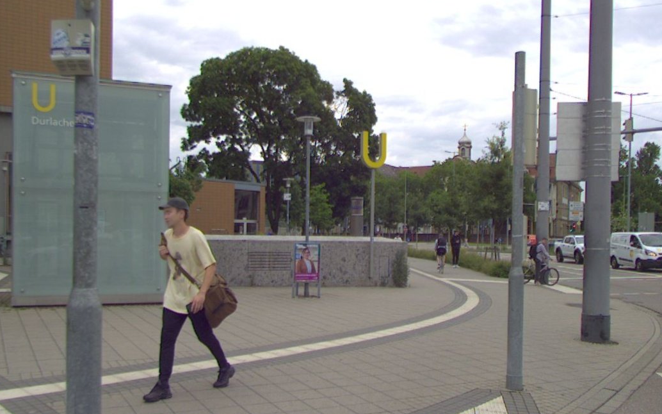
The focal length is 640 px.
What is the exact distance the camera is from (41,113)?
11.8 meters

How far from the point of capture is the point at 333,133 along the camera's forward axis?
195ft

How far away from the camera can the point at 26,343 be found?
25.4ft

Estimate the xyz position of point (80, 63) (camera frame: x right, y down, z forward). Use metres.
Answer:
(-1.13, -0.62, 2.89)

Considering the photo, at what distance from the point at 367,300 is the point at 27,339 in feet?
25.6

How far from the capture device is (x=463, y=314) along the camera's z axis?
40.7ft

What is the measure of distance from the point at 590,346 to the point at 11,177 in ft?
33.5

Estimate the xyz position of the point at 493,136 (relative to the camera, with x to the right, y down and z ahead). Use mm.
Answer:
(8484, -3487, 33504)

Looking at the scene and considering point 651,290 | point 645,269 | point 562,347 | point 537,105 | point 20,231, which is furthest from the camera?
point 645,269

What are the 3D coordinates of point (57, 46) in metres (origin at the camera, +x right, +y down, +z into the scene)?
(-1.22, -0.68, 2.86)

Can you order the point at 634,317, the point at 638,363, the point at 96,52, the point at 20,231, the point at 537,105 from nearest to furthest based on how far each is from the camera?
1. the point at 96,52
2. the point at 537,105
3. the point at 638,363
4. the point at 20,231
5. the point at 634,317

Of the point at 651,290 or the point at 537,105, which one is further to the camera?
the point at 651,290

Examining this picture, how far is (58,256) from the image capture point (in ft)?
38.7

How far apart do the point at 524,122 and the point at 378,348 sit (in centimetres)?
341

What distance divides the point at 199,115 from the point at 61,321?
187ft

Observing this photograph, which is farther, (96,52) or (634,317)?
(634,317)

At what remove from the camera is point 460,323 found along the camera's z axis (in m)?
11.0

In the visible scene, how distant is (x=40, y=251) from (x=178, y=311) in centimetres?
704

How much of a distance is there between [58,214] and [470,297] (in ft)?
32.4

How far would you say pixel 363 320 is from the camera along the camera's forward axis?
10789 millimetres

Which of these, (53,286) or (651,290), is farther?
(651,290)

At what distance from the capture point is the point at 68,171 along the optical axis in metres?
11.9

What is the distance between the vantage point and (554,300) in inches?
651
